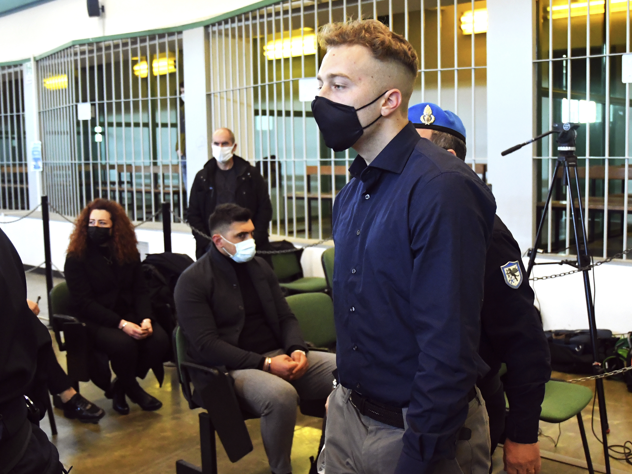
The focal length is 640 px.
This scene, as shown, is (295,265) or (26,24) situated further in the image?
(26,24)

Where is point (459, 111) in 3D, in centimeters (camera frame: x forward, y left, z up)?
(771, -172, 151)

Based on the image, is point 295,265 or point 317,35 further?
point 295,265

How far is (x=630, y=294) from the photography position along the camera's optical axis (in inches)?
183

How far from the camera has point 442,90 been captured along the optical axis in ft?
26.3

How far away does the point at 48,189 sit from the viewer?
9671 millimetres

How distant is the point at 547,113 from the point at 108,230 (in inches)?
180

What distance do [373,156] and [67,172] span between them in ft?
28.2

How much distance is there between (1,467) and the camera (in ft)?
5.26

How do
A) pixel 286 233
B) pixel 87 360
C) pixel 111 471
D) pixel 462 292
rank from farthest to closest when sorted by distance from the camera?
pixel 286 233 > pixel 87 360 > pixel 111 471 > pixel 462 292

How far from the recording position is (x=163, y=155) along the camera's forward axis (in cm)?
986

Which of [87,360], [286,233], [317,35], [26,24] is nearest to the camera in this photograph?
[317,35]

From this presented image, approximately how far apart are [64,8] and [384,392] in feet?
32.4

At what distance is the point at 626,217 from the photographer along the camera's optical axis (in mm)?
4848

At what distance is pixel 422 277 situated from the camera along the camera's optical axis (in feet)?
4.38

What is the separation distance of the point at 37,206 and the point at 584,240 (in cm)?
490

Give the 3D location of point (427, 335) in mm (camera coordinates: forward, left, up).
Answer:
(1323, -231, -204)

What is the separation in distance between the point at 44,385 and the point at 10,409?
2.90 ft

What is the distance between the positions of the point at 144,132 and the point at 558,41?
6579mm

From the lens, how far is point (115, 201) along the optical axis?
4.64m

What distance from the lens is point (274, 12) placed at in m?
6.76

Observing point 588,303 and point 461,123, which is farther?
point 588,303

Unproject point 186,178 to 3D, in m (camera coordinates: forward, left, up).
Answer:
(7.83, 1.58, 0.72)
